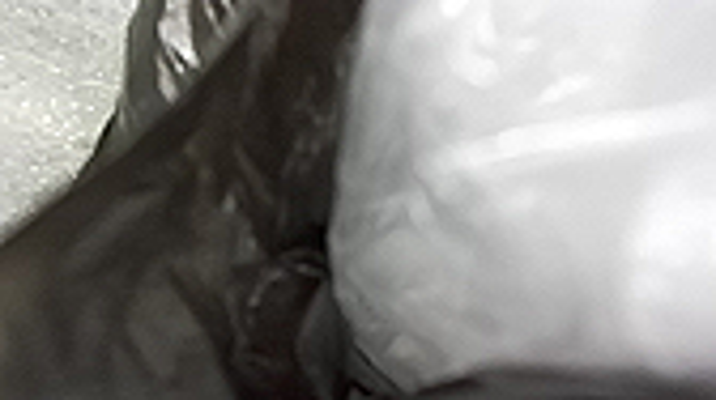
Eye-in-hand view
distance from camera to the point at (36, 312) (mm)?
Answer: I'd say 74 millimeters.
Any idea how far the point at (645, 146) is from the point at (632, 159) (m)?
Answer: Close to 0.005 meters.
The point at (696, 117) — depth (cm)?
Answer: That's 10.6 centimeters.
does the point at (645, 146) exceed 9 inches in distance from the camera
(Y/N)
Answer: N.
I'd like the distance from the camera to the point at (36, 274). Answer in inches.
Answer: Its depth is about 2.8 inches.
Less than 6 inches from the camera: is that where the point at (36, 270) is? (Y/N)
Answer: Y.
